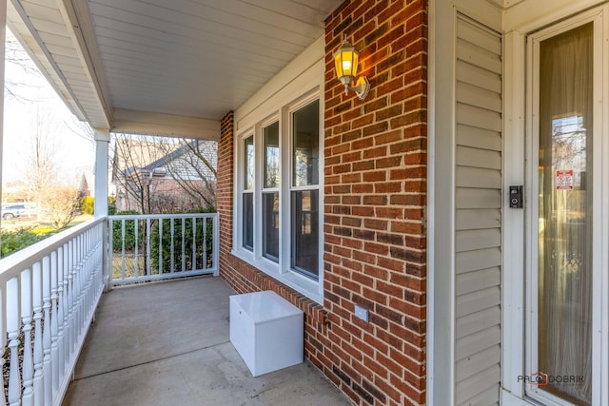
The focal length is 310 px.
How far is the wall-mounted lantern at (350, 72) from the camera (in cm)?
186.6
